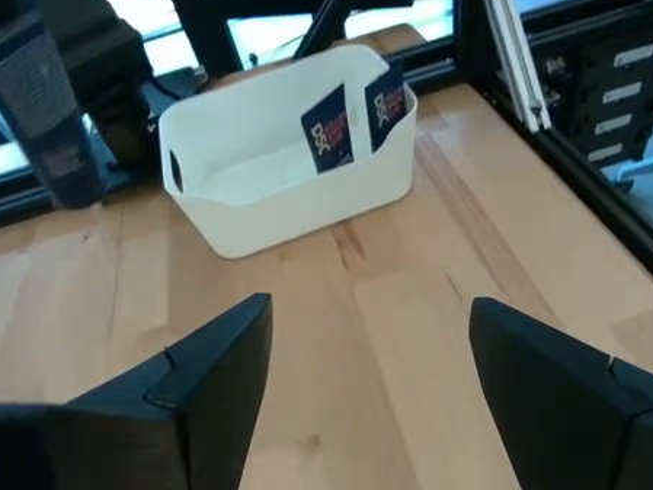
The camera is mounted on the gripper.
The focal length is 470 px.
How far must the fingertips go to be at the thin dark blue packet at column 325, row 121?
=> 0.244m
